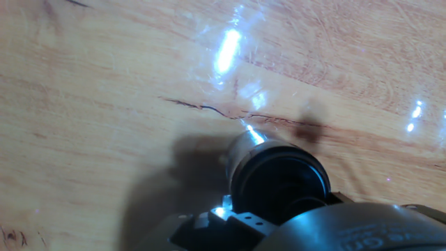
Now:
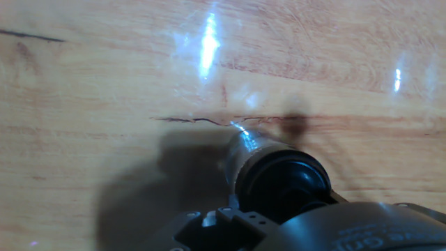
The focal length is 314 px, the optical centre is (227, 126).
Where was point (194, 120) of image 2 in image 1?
[200, 107]
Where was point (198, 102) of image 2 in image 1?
[208, 89]
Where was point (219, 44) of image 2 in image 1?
[239, 36]
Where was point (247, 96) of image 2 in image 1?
[257, 92]
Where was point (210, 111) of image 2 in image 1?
[219, 101]
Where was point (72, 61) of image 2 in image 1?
[93, 27]
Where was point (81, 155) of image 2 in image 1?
[84, 121]
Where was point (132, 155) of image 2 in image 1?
[134, 130]
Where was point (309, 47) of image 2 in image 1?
[329, 54]
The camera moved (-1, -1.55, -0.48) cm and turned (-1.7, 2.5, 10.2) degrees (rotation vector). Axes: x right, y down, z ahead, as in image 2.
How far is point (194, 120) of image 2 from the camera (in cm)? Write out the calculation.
In image 1: (200, 107)
Lens distortion: small
With the camera's turn undone = (200, 107) rotated by (1.7, -2.5, -10.2) degrees = (182, 104)
Parallax in y = 104 - 120 = -16 px
Pixels from centre = 104 - 126 = -22 px
Depth = (focal length × move down - pixels from centre × move ahead) / parallax = (314 × (-1.55) - (-22) × (-0.48)) / (-16) = (-486.7 - 10.56) / (-16) = -497.26 / (-16) = 31.1 cm
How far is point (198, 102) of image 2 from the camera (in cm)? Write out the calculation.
In image 1: (208, 89)
Lens distortion: small
With the camera's turn undone = (208, 89) rotated by (1.7, -2.5, -10.2) degrees = (187, 85)
Parallax in y = 85 - 102 = -17 px
Pixels from centre = 85 - 126 = -41 px
Depth = (focal length × move down - pixels from centre × move ahead) / parallax = (314 × (-1.55) - (-41) × (-0.48)) / (-17) = (-486.7 - 19.68) / (-17) = -506.38 / (-17) = 29.8 cm
